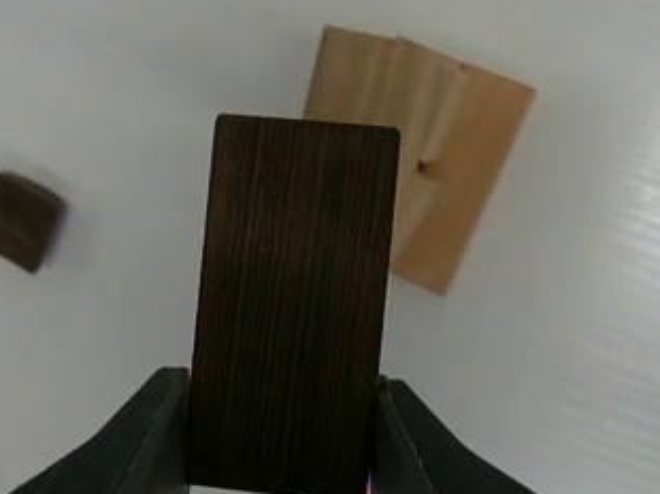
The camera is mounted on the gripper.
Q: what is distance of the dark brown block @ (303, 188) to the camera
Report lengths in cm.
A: 13.1 centimeters.
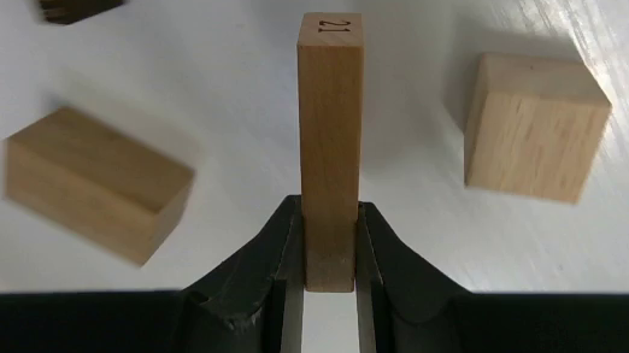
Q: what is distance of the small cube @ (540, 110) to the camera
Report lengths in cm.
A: 11.2 centimeters.
